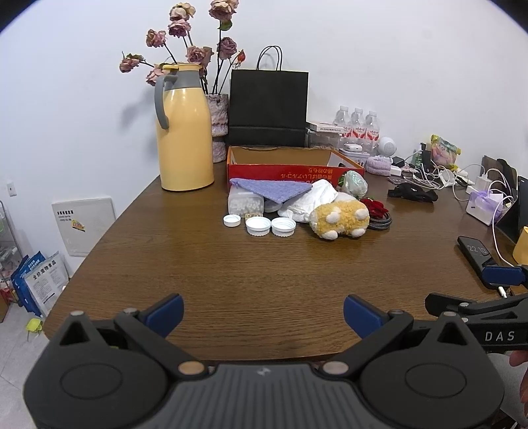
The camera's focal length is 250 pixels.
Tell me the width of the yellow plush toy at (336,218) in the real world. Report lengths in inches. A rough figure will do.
I'd estimate 2 in.
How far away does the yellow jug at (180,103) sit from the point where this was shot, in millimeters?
Close to 462 mm.
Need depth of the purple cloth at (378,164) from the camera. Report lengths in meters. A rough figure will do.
Its depth is about 0.76 m.
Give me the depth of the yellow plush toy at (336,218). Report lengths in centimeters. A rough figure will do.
I'd say 37 cm.
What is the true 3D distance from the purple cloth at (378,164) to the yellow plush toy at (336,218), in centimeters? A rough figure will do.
The distance is about 53 cm.
